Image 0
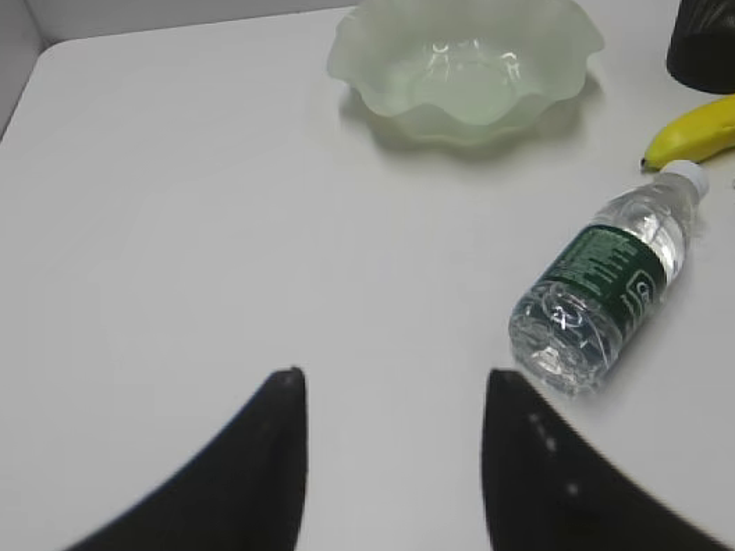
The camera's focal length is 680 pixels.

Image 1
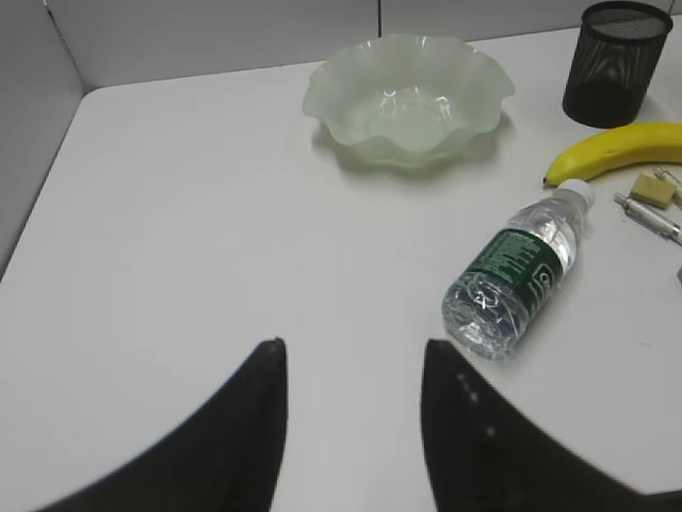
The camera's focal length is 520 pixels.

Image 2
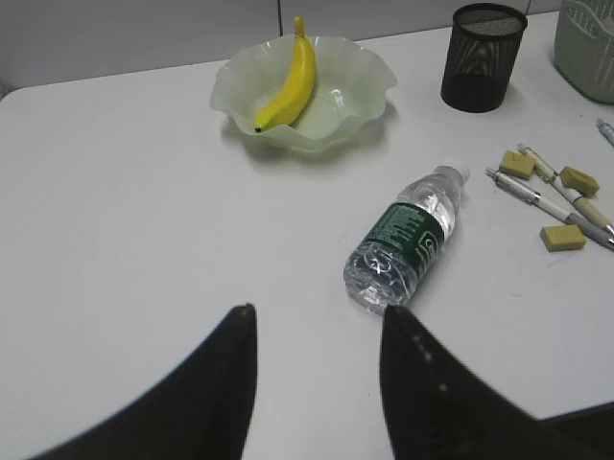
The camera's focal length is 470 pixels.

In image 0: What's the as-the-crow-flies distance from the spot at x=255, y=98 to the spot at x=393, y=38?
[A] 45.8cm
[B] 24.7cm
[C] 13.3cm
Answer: C
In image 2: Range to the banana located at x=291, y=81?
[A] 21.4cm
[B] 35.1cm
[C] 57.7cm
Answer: C
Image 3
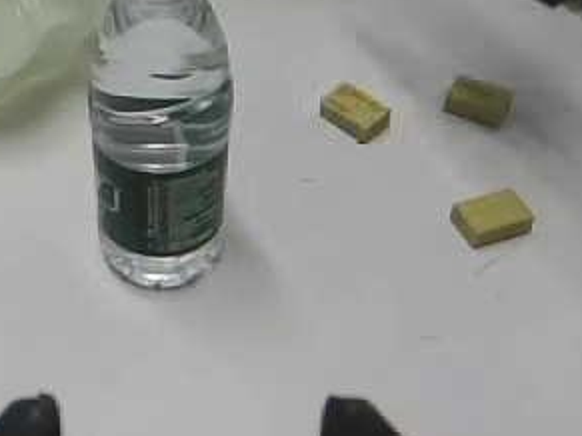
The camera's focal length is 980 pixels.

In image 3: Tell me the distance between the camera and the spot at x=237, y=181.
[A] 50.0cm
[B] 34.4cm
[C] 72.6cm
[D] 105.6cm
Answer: A
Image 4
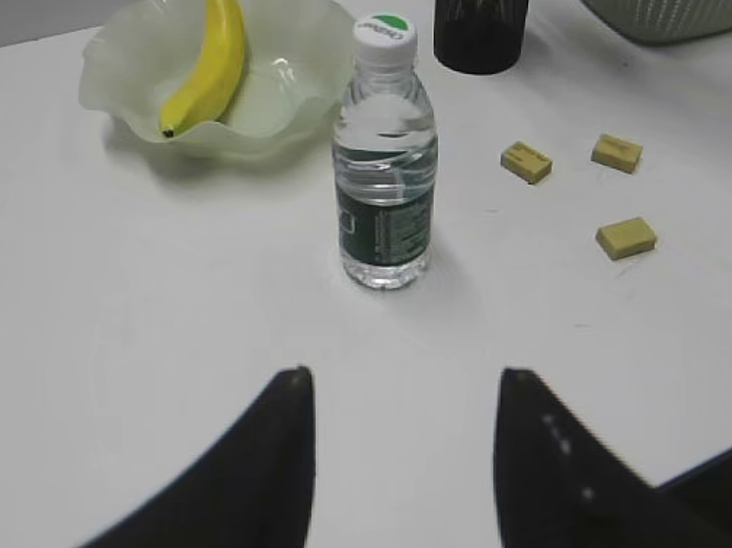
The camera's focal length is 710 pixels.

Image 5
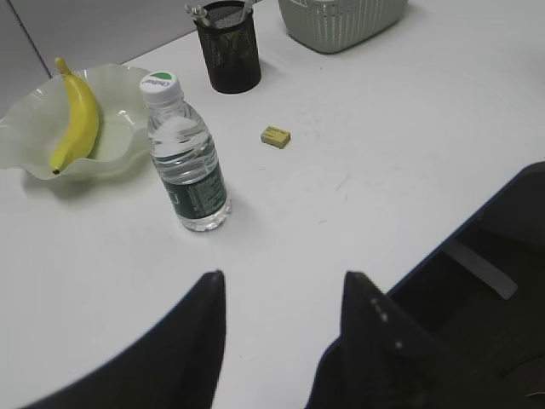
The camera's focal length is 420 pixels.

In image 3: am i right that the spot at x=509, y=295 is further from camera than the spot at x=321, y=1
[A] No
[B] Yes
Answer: A
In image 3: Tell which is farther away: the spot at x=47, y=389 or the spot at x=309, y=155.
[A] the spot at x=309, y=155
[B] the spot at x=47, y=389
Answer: A
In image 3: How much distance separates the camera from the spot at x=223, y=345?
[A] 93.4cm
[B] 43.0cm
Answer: B
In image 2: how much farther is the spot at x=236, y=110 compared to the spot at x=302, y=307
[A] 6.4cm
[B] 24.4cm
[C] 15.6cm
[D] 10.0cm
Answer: C
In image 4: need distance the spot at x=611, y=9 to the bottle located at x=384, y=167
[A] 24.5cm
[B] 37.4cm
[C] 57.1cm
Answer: B
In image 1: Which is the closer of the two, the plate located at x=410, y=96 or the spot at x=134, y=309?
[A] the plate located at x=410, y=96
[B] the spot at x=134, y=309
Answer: B
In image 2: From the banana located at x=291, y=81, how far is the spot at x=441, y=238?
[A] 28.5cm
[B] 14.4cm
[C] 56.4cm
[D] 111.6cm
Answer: A
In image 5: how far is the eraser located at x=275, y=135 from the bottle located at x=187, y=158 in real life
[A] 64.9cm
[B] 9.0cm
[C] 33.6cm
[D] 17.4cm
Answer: D
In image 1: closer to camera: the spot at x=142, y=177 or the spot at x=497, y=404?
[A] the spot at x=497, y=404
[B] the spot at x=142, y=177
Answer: A
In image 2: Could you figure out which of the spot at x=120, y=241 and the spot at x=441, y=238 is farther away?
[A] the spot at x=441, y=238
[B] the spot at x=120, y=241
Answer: B
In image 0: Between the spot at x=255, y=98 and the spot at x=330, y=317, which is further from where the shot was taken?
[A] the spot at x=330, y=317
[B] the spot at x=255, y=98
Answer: B
